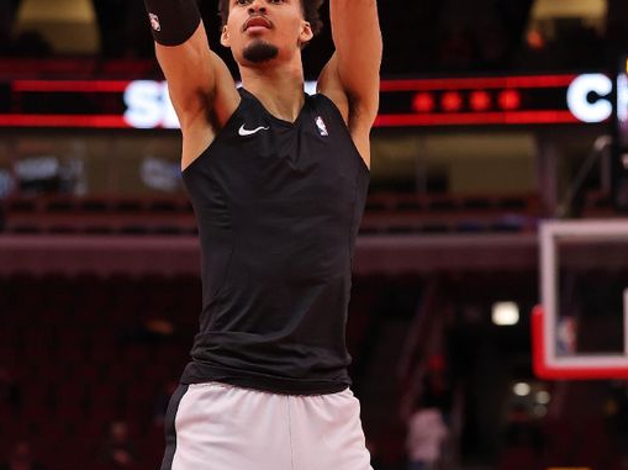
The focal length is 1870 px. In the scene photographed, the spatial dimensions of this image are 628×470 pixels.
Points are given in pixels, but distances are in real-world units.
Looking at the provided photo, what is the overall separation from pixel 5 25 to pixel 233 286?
27507mm

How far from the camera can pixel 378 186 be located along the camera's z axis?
3030 centimetres

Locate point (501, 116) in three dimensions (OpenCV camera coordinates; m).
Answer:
(2.67, -1.69, 26.60)

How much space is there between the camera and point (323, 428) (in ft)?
12.9

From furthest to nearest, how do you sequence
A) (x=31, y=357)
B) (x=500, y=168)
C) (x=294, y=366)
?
(x=500, y=168)
(x=31, y=357)
(x=294, y=366)

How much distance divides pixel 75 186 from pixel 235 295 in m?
25.8

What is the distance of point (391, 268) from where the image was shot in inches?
1045

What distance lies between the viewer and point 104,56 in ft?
91.6

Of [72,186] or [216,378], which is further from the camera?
[72,186]

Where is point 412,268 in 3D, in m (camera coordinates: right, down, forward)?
(1.40, 0.47, 26.58)

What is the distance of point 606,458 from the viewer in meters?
20.8

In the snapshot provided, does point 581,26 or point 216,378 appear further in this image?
point 581,26

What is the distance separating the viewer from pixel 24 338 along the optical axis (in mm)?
25602

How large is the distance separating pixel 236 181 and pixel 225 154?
0.24 feet

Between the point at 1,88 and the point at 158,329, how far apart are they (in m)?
4.23

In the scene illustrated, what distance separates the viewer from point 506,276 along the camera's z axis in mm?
27120

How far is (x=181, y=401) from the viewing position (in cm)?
399

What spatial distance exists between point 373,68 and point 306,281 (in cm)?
61

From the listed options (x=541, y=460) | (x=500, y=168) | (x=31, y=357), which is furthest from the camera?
(x=500, y=168)

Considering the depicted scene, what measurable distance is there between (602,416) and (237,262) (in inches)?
773

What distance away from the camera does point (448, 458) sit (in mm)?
22793

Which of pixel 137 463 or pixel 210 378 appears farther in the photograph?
pixel 137 463

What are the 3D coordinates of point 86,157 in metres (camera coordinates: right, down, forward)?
(-3.60, -1.23, 29.53)
